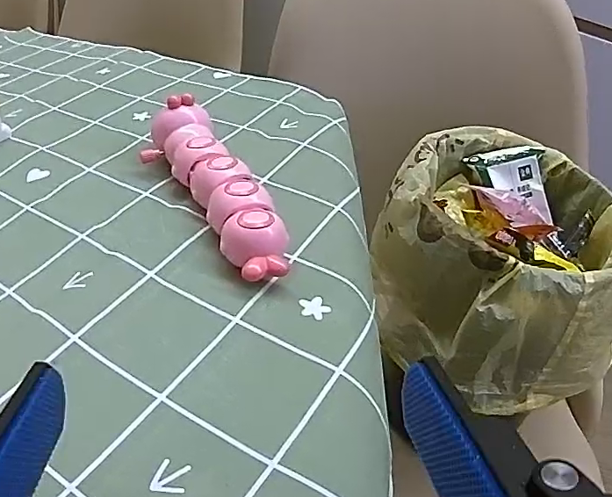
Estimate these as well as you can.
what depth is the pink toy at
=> It's 25.8 cm away.
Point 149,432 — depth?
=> Depth: 18.1 cm.
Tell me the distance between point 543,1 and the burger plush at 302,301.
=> I don't see any burger plush in this image.
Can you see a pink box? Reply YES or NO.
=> NO.
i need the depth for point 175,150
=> Approximately 29.6 cm.
